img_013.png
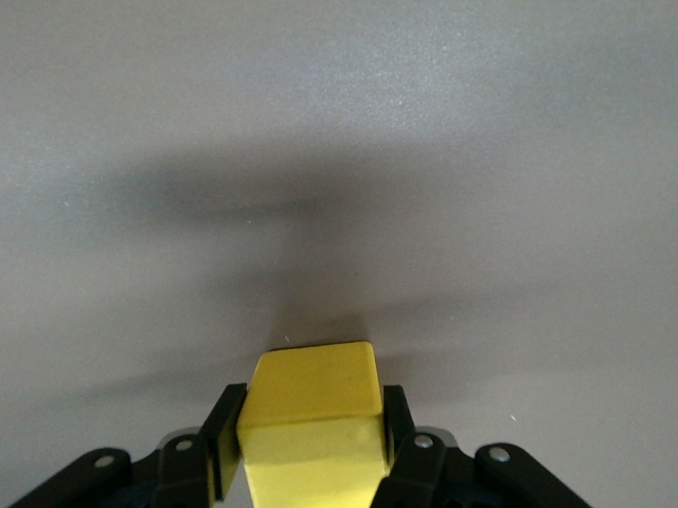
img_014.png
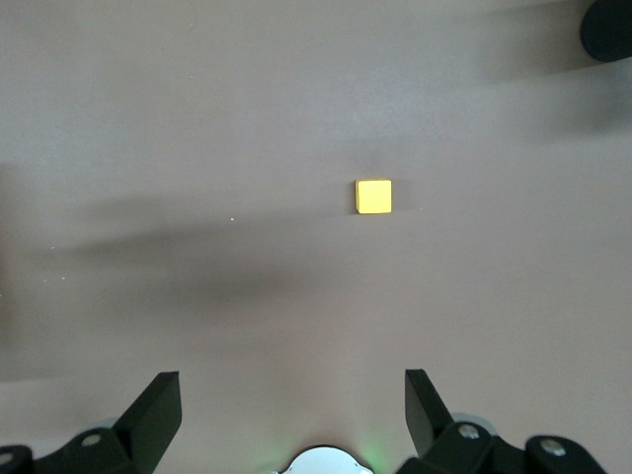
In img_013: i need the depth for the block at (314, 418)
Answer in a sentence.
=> The distance between the camera and the block at (314, 418) comes out to 13.7 cm.
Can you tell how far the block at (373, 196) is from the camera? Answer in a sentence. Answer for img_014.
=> Measured from the camera, the block at (373, 196) is 57.9 cm away.
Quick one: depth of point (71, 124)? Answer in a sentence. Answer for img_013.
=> The depth at point (71, 124) is 15.2 cm.
